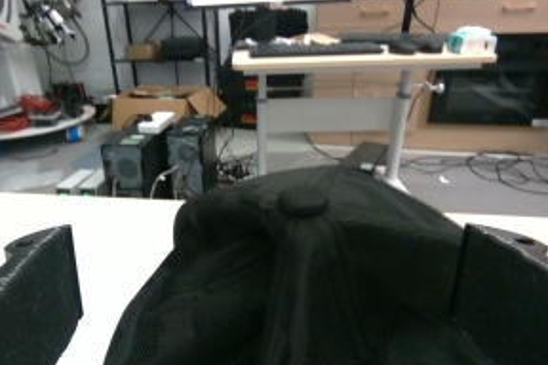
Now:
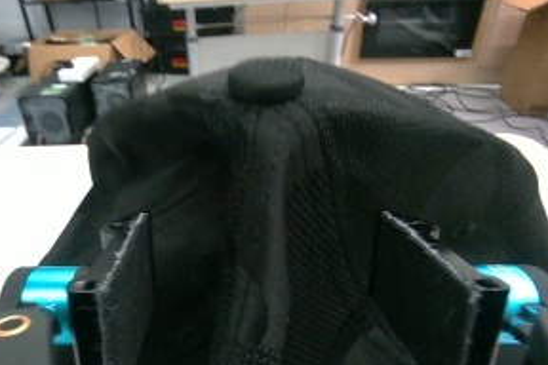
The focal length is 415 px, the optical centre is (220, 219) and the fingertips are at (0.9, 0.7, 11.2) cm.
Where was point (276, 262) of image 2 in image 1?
[300, 320]
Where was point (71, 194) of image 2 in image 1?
[143, 240]
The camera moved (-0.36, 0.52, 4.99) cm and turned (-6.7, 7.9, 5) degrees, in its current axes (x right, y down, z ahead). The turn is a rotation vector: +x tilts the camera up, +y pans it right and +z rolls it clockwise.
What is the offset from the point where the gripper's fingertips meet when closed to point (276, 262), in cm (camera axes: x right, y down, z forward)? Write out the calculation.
In image 1: (300, 320)
Lens distortion: small
Without the rotation = (300, 320) rotated by (6.7, -7.9, -5) degrees = (247, 264)
Disparity in x = 247 - 276 = -29 px
Pixels from centre = 247 - 220 = 27 px
Depth = (focal length × move right - pixels from centre × move ahead) / disparity = (415 × (-0.36) - 27 × 4.99) / (-29) = (-149.4 - 134.73) / (-29) = -284.13 / (-29) = 9.8 cm
Right of the camera = (x - centre x) × depth / focal length = (276 - 220) × 9.8 / 415 = 1.3 cm
Down from the camera = (y - centre y) × depth / focal length = (262 - 219) × 9.8 / 415 = 1.0 cm
From the fingertips = (right, down, depth) - fingertips = (1.3, 1.0, 9.8) - (0.9, 0.7, 11.2) = (0.4, 0.3, -1.4) cm
Would closing now pinch that exact spot? yes
